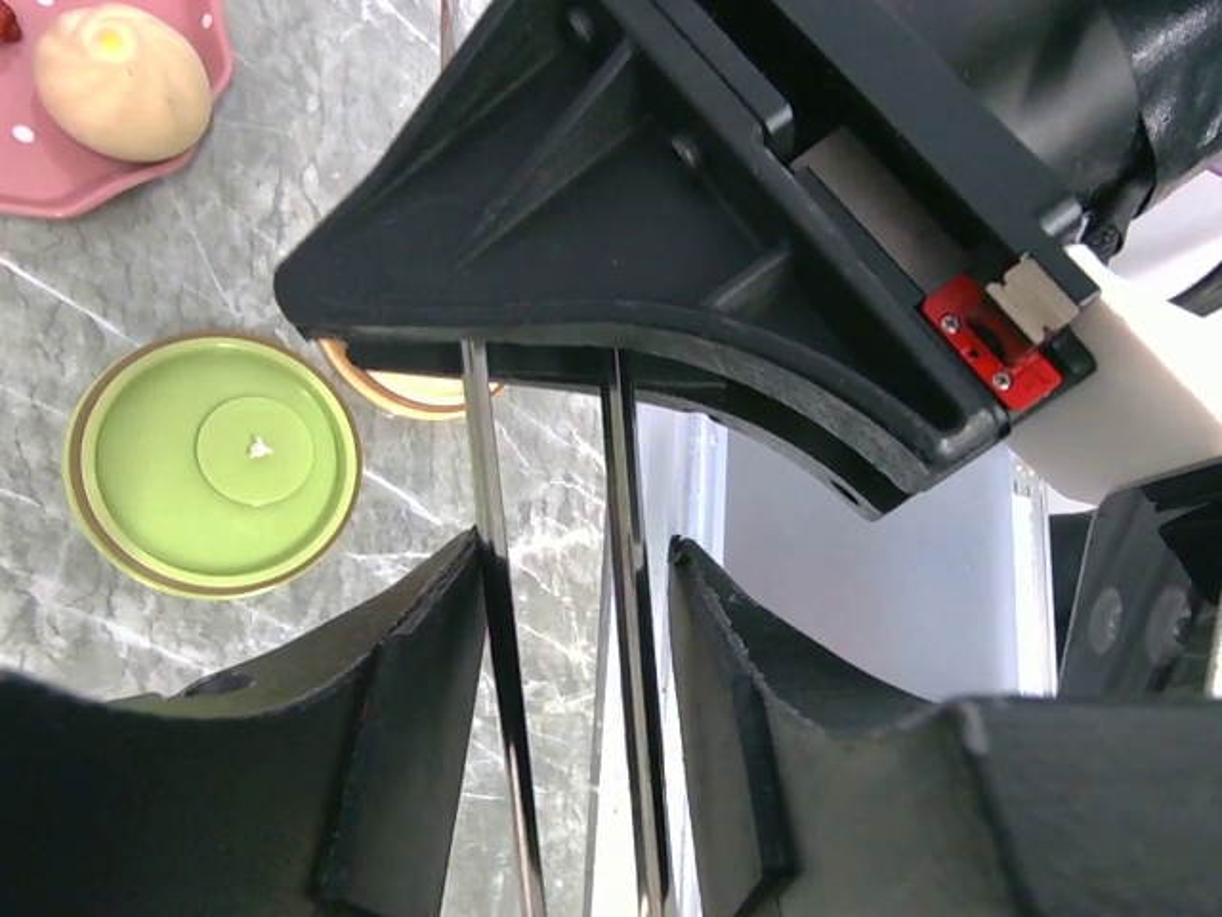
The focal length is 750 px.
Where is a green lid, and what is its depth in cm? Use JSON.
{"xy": [214, 457], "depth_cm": 31.1}
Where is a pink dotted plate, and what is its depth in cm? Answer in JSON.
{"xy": [52, 176], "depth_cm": 29.0}
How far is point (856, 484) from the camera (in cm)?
13.8
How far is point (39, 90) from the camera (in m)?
0.276
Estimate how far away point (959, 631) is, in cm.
66.1
